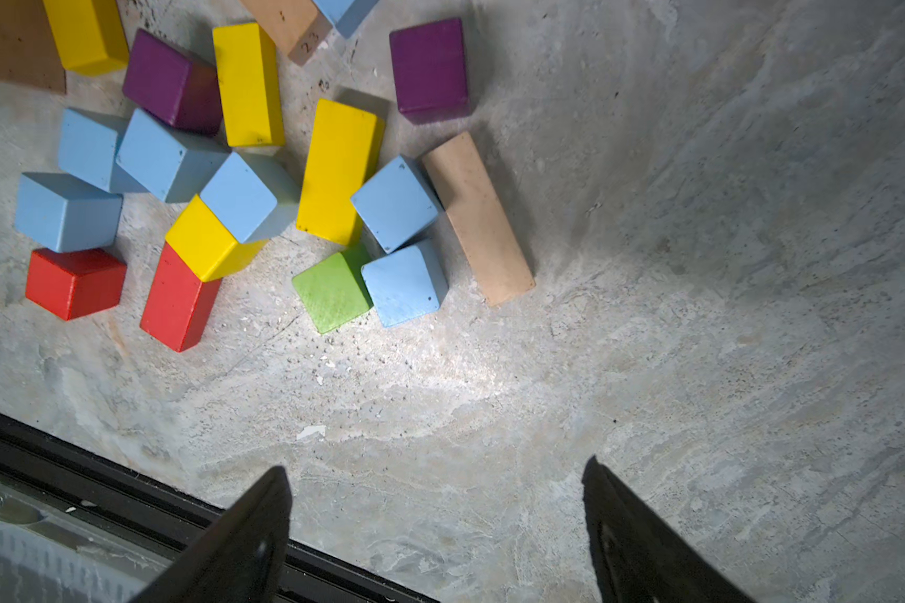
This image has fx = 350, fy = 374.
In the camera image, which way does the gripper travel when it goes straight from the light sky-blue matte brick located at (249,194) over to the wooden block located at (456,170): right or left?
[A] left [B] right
B
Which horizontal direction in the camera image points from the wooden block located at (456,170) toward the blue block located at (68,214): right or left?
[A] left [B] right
A
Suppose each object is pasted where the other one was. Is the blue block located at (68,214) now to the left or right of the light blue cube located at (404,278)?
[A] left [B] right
B
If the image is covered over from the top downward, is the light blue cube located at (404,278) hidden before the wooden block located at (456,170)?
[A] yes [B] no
B
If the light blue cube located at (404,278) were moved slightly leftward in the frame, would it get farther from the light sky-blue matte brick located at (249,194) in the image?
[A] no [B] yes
A
